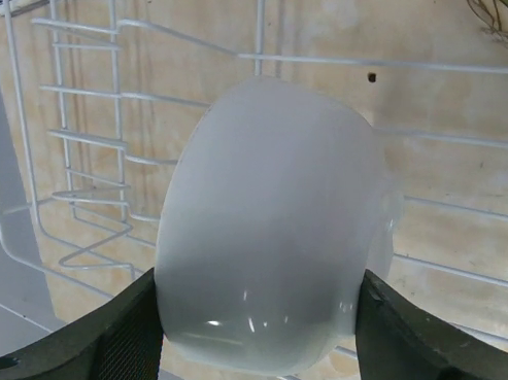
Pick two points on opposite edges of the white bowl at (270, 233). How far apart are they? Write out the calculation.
Real span ≈ 9.3 cm
Edge pixels: (245, 371), (310, 89)
Apparent span = √((310 − 245)² + (371 − 89)²) = 289 px
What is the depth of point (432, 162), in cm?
22.5
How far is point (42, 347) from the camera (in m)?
0.084
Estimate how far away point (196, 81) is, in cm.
28.7
